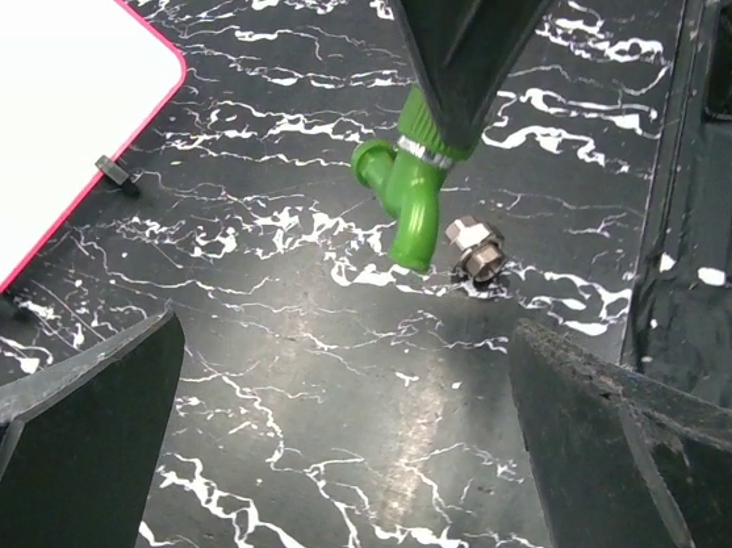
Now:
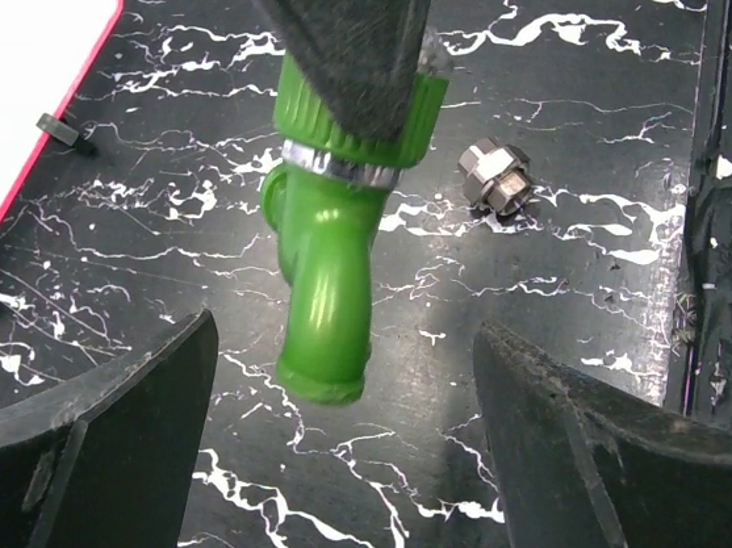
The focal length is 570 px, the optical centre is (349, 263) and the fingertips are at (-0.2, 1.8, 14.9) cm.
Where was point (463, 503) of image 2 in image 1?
[416, 529]
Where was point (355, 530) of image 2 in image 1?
[316, 545]
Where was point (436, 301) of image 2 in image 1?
[414, 348]
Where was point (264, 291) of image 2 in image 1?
[266, 325]
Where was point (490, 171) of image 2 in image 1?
[469, 241]
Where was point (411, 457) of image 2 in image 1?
[375, 483]
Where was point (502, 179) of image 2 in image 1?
[479, 249]
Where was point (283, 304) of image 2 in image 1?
[280, 337]
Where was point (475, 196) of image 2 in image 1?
[455, 262]
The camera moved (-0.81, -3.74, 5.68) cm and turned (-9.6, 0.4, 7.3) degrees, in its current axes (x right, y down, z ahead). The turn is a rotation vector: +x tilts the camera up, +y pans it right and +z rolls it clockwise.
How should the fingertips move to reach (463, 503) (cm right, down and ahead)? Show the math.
In image 1: (416, 529)
Lens distortion: small
With the camera's turn undone = (416, 529) rotated by (9.6, -0.4, -7.3) degrees = (434, 411)
Parallax in y = 411 − 503 = -92 px
Pixels from centre = 411 − 263 = 148 px
Depth = (focal length × move down − pixels from centre × move ahead) / parallax = (570 × (-3.74) − 148 × 5.68) / (-92) = (-2131.8 − 840.64) / (-92) = -2972.44 / (-92) = 32.3 cm
Right of the camera ≈ 6.5 cm
Down from the camera ≈ 13.8 cm
From the fingertips = (right, down, depth) − fingertips = (6.5, 13.8, 32.3) − (-0.2, 1.8, 14.9) = (6.7, 12.0, 17.4) cm
If I closed now, would that point be between the fingertips? no
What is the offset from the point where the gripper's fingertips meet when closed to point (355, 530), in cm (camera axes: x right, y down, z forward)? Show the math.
In image 1: (316, 545)
Lens distortion: small
With the camera's turn undone = (316, 545) rotated by (9.6, -0.4, -7.3) degrees = (342, 437)
Parallax in y = 437 − 530 = -93 px
Pixels from centre = 437 − 263 = 174 px
Depth = (focal length × move down − pixels from centre × move ahead) / parallax = (570 × (-3.74) − 174 × 5.68) / (-93) = (-2131.8 − 988.32) / (-93) = -3120.12 / (-93) = 33.5 cm
Right of the camera = (x − centre x) × depth / focal length = (355 − 349) × 33.5 / 570 = 0.4 cm
Down from the camera = (y − centre y) × depth / focal length = (530 − 263) × 33.5 / 570 = 15.7 cm
From the fingertips = (right, down, depth) − fingertips = (0.4, 15.7, 33.5) − (-0.2, 1.8, 14.9) = (0.6, 13.9, 18.6) cm
If I closed now, would that point be between the fingertips? no
